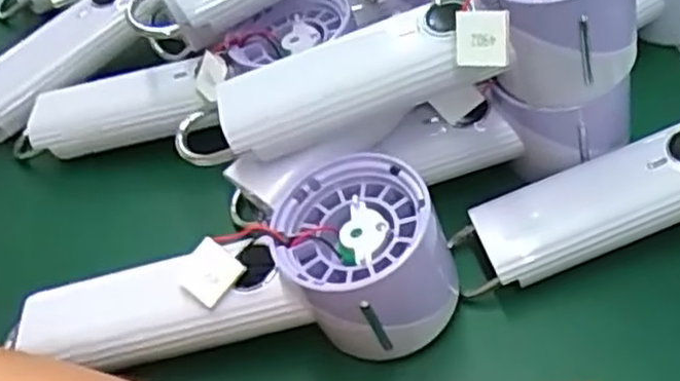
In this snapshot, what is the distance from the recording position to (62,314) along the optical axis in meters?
0.33

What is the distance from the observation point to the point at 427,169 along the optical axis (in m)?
0.34

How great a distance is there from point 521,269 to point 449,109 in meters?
0.08

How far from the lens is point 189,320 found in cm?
29.8

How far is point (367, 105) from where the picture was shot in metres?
0.29

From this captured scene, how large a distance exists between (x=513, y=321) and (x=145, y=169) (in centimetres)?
21.1

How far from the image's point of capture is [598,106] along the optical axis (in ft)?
0.99

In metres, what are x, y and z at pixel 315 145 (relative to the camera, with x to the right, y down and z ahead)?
(-0.010, -0.019, 0.308)

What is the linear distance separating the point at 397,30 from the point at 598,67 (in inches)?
3.23

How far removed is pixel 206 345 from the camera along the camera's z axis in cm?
30.6

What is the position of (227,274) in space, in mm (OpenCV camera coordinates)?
(-42, 32, 293)

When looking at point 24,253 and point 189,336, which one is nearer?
point 189,336

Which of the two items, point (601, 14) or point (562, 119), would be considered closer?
point (601, 14)

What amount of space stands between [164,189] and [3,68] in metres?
0.11

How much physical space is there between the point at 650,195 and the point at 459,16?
0.11 meters

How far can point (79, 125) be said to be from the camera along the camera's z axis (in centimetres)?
39.8

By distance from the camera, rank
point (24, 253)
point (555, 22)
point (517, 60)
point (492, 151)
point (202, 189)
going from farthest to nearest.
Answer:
point (24, 253) > point (202, 189) > point (492, 151) > point (517, 60) > point (555, 22)

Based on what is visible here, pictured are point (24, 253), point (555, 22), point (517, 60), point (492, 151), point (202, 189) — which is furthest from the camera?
point (24, 253)

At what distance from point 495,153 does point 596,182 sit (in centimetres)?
4.8

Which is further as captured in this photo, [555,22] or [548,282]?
[548,282]

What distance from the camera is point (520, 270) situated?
301mm

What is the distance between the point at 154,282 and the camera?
0.31 m

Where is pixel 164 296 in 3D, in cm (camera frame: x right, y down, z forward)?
(-6.8, 4.2, 30.3)
